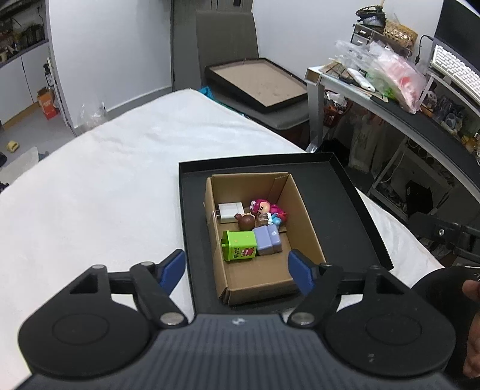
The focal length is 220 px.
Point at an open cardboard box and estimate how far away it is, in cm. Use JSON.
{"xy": [303, 216], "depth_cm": 35.4}
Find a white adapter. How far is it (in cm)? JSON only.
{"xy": [229, 211], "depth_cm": 41.0}
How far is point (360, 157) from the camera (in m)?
0.772
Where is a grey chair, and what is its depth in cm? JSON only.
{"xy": [228, 39], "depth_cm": 82.4}
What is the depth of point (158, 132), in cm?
59.6
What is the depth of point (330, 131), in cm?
94.7
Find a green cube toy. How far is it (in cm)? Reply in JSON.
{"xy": [240, 245], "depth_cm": 34.7}
